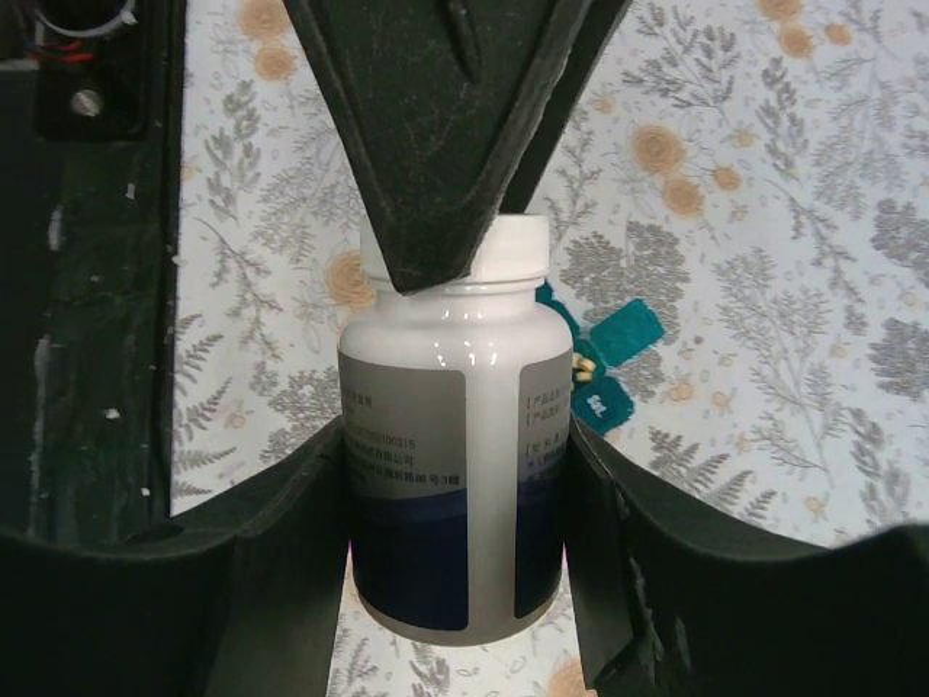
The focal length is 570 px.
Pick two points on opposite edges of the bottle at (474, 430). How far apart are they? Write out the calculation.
True size ≈ 4.6 cm
Edges: (345, 440), (568, 424)
Apparent size = sqrt((568 - 345)^2 + (440 - 424)^2) = 224 px
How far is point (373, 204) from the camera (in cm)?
9.4
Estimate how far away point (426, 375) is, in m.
0.102
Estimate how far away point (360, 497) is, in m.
0.118
